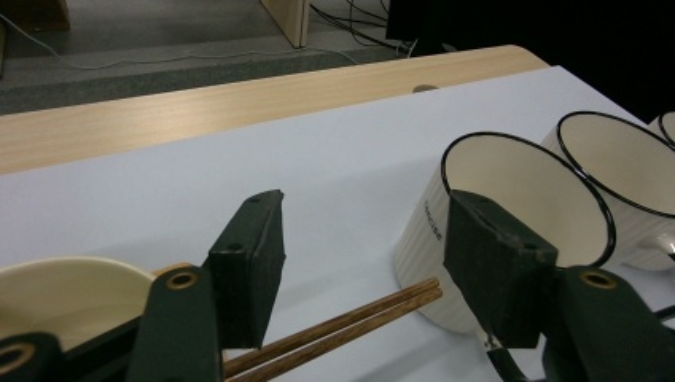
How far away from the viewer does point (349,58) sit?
About 171.5 centimeters.
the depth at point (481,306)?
About 8.2 centimeters.
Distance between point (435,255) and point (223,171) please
About 17.7 centimeters.
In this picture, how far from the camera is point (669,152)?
About 21.8 centimeters.
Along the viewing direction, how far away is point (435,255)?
About 18.4 centimeters.
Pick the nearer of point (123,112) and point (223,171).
Point (223,171).
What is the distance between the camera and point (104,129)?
About 31.0 centimeters.
